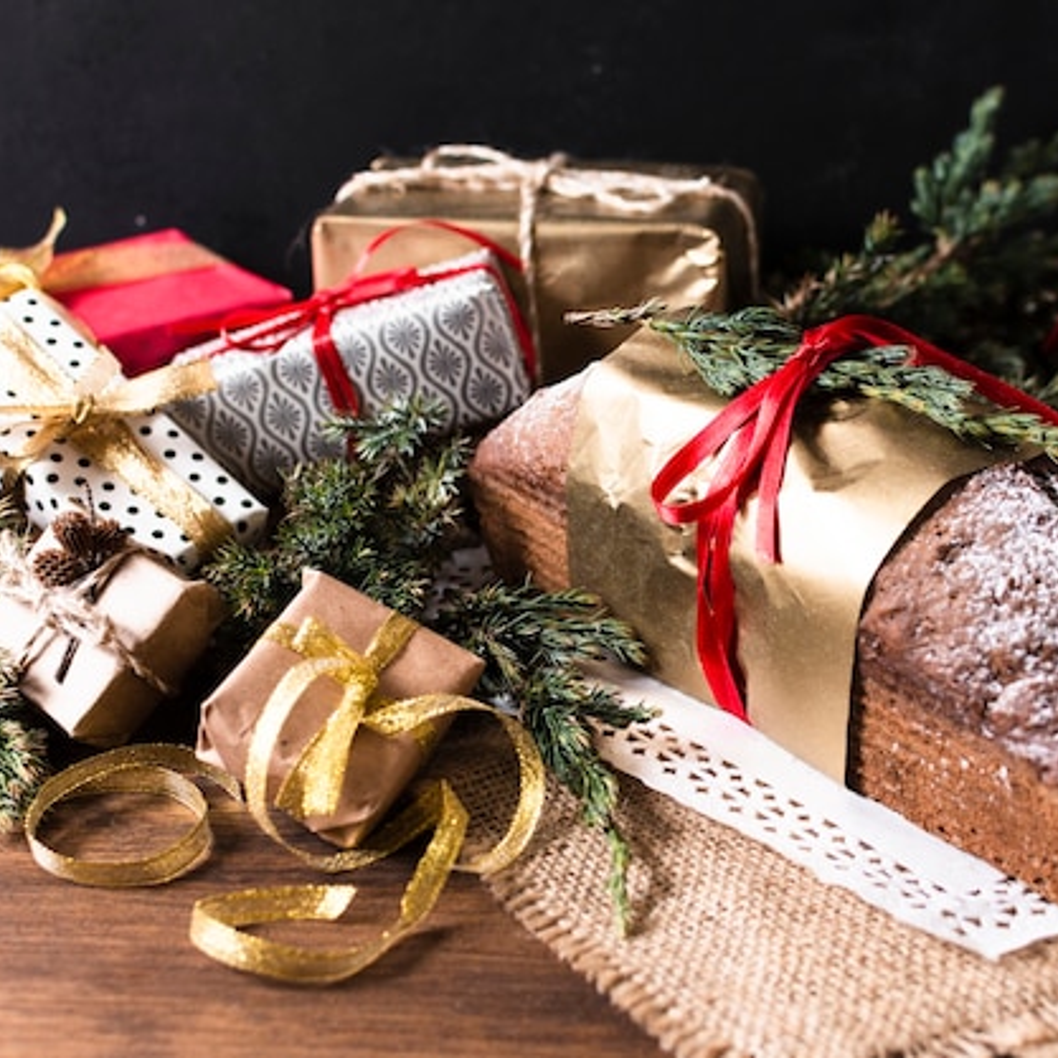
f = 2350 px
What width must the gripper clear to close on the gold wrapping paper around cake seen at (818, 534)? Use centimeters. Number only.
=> 9.1
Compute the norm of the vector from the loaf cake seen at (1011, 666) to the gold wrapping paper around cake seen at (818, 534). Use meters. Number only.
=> 0.062
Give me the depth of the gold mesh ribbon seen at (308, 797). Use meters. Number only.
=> 0.588
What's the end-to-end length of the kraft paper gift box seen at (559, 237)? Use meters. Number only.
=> 0.146
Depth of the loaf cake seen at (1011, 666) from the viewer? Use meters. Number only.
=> 0.575
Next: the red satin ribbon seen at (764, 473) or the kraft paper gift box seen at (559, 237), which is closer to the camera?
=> red satin ribbon
